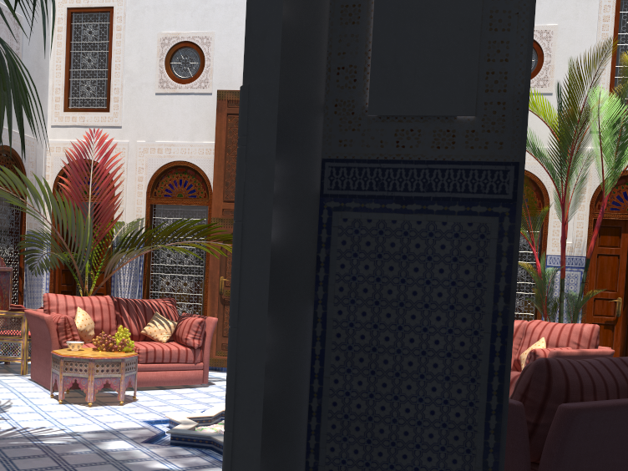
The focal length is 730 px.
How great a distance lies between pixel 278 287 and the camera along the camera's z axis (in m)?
1.87

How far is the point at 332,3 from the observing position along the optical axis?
1878mm

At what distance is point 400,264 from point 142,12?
5.88 m

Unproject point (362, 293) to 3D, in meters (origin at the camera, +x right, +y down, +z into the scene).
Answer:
(0.12, 0.14, 1.82)

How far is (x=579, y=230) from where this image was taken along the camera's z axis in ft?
20.2

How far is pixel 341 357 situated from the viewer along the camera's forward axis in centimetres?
181

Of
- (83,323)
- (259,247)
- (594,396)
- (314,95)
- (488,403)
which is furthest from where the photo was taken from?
(83,323)

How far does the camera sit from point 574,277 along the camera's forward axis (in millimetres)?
6139

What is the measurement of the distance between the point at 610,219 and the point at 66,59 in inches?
201

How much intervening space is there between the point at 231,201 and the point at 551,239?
109 inches

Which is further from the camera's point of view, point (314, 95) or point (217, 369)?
point (217, 369)

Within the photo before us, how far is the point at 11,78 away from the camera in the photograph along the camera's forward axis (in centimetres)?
274

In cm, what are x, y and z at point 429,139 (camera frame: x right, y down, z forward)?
(28, -23, 181)

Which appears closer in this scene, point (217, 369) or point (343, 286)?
point (343, 286)

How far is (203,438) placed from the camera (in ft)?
12.2

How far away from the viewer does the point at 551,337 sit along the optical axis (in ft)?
15.8

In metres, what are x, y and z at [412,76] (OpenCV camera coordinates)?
(0.24, -0.38, 1.82)

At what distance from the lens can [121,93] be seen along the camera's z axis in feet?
22.9

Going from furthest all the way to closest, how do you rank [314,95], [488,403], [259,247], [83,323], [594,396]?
1. [83,323]
2. [594,396]
3. [314,95]
4. [488,403]
5. [259,247]

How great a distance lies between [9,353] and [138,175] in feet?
6.67

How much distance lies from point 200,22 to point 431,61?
5.44m

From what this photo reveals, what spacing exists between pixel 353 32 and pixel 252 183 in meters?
0.52

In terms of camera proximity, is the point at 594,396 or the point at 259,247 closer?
the point at 259,247
